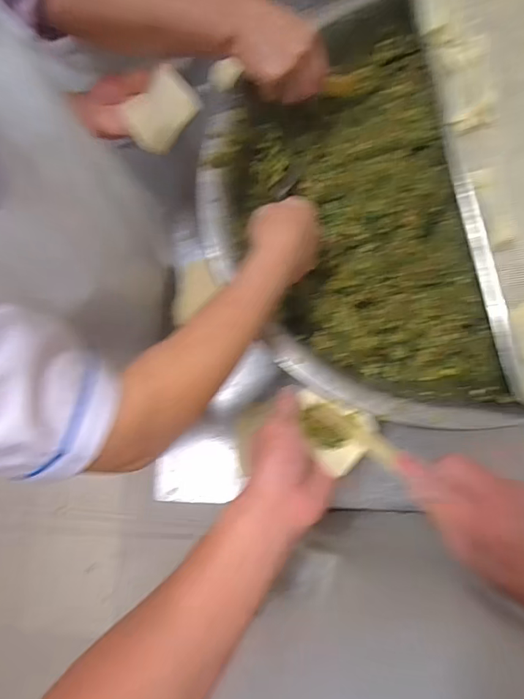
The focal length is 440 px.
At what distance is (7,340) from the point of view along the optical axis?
304 mm

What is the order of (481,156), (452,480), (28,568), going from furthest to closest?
(28,568) > (481,156) > (452,480)

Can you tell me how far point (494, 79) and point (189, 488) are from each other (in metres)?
0.660

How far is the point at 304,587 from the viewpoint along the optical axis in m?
0.410

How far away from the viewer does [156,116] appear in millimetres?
520

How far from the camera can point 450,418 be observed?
1.517 ft

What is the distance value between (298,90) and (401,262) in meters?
0.252

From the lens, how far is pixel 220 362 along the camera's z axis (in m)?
0.394

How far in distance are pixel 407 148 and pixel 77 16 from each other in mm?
433

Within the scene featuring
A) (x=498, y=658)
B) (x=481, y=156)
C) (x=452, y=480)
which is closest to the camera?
(x=498, y=658)

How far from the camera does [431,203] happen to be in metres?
0.598

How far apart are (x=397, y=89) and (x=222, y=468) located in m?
0.620

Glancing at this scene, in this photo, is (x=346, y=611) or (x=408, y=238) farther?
(x=408, y=238)

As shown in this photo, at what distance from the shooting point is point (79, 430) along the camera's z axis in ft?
1.053

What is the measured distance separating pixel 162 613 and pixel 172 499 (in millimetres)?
303

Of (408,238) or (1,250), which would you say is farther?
(408,238)

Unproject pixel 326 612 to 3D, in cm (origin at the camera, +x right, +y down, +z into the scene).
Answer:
(5.2, 21.3, 35.4)

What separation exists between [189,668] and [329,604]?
0.120 m

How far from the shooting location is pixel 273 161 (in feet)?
1.815

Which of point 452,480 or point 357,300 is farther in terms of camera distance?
point 357,300

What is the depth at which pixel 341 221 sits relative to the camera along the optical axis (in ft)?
1.897

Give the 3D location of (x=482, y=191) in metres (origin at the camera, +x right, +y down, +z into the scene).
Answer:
(0.252, -0.181, 0.501)

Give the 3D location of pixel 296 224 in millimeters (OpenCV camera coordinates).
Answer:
(34, -121, 425)
